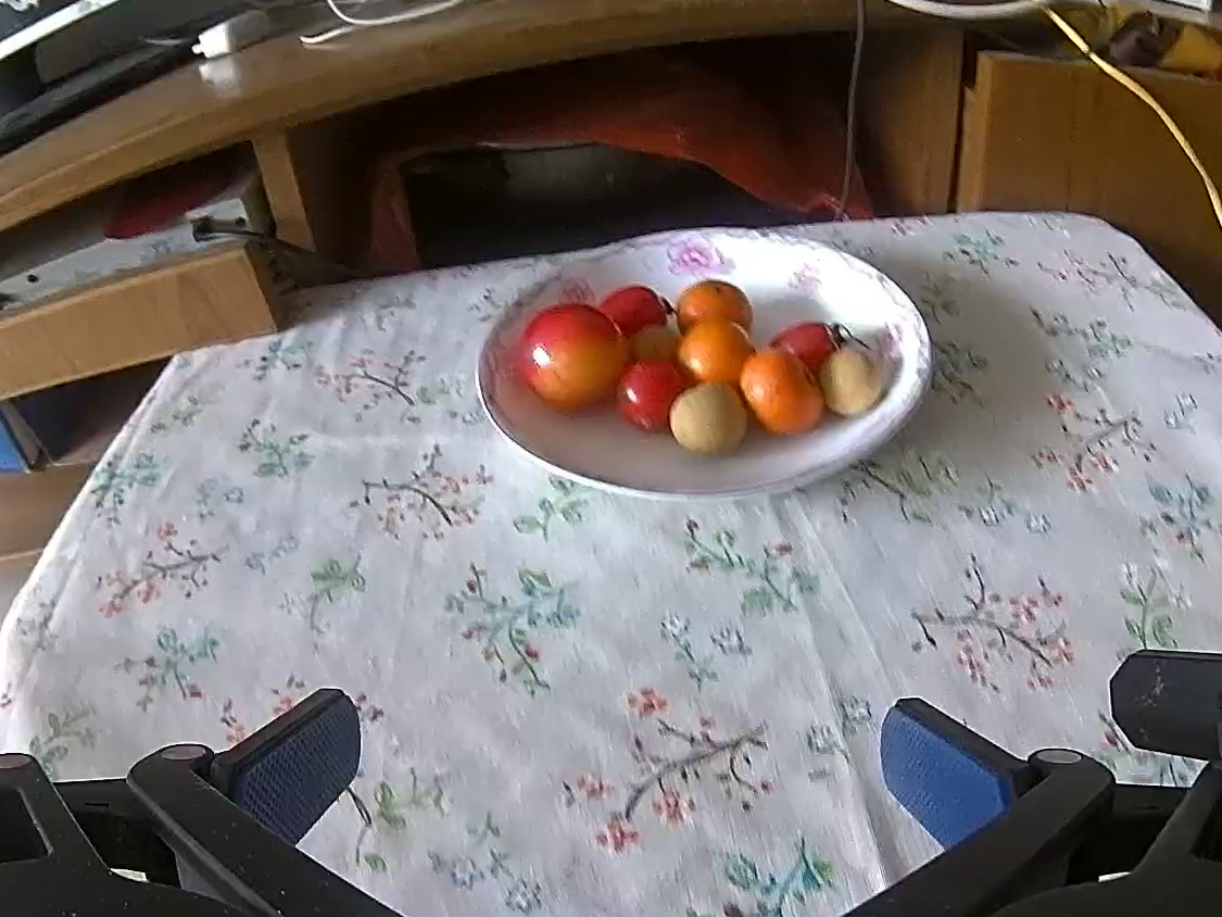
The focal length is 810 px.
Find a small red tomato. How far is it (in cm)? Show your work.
Pixel: (649, 389)
Edges: (634, 424), (664, 363)
Size in the image = sqrt((664 - 634)^2 + (424 - 363)^2) = 68 px
Physical size: about 2.7 cm
Distance = focal length * physical size / size in the image = 810 * 2.7 / 68 = 32.2 cm
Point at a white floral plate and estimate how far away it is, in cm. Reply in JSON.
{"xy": [793, 281], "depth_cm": 36.4}
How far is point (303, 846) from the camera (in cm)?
21.6
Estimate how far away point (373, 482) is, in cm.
32.5
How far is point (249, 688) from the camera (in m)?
0.256
